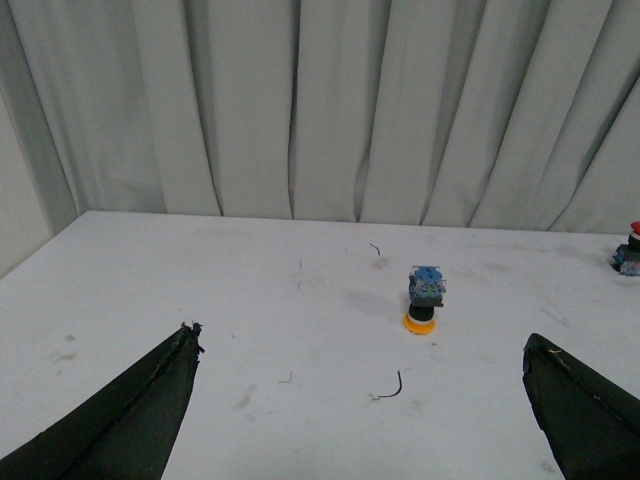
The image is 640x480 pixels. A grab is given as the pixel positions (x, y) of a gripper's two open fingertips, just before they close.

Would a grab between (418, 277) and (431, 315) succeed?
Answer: Yes

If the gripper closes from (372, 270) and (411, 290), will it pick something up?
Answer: No

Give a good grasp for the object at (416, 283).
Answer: [[392, 292], [457, 297]]

